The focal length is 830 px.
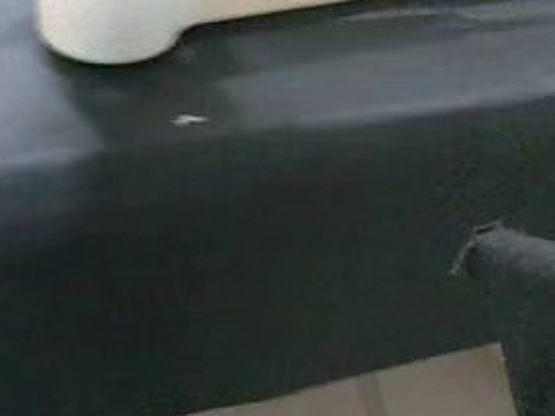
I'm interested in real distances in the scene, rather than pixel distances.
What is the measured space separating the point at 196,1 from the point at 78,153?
3.42 inches

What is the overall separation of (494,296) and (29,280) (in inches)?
6.48

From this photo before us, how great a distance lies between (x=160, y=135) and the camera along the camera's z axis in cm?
25.2

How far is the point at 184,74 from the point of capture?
11.03 inches

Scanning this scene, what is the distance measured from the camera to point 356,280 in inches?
11.30

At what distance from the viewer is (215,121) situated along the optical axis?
10.29 inches

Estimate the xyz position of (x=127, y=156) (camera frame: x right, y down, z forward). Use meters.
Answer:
(-0.044, -0.015, 0.243)

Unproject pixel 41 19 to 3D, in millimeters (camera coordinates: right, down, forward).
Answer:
(-82, -66, 282)

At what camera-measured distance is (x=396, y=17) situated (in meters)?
0.333

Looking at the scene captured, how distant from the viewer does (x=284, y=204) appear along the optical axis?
261mm

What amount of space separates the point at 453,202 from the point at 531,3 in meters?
0.117

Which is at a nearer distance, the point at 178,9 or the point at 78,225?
the point at 78,225

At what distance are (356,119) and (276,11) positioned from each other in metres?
0.070

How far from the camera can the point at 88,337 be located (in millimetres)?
254

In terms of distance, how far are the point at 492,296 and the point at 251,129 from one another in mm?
162

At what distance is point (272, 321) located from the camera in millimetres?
281

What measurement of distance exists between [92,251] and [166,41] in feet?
0.281

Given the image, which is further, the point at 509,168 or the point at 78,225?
the point at 509,168

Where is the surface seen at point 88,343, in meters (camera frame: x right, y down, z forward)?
(-0.059, 0.042, 0.255)

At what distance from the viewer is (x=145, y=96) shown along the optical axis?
26.7 centimetres
